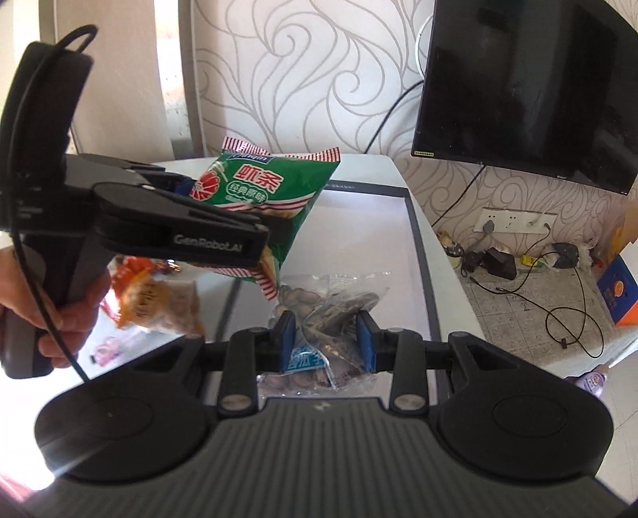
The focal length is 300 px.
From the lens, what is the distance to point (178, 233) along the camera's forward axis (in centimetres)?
10.4

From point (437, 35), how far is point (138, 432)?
587mm

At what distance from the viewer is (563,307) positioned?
2.350ft

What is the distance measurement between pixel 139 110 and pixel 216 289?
0.475m

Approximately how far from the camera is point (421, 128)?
524 millimetres

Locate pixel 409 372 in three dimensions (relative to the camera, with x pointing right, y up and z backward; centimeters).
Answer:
(2.2, -3.2, -6.9)

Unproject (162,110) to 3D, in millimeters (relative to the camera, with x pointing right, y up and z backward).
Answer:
(-331, 278, -497)

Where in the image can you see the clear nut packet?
[331,307]

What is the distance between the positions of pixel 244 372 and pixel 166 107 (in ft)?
1.956

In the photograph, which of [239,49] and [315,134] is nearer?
[239,49]

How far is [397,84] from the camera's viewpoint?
54.0 centimetres

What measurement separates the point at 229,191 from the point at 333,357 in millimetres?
124

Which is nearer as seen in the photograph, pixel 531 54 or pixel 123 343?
pixel 123 343

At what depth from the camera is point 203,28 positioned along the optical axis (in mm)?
431

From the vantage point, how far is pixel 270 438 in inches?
1.79

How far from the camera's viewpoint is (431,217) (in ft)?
2.571

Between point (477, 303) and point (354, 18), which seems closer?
point (354, 18)

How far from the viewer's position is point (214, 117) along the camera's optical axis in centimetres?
57.1
